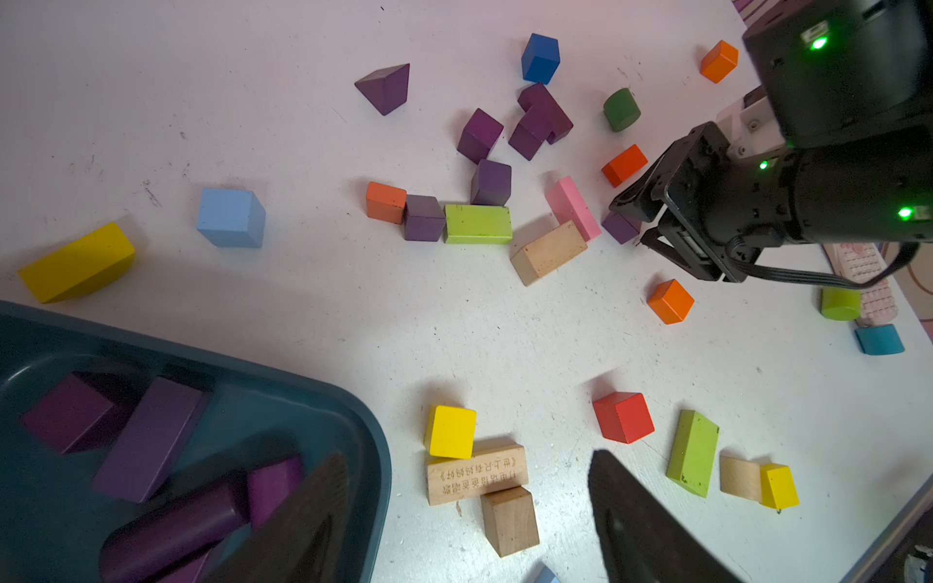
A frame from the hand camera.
To line the gripper up with the storage bin at x=373, y=484, it needs to move 5.5 centimeters to the left.
The fingertips would come level with the storage bin at x=373, y=484 after a forward move of 5.8 centimeters.
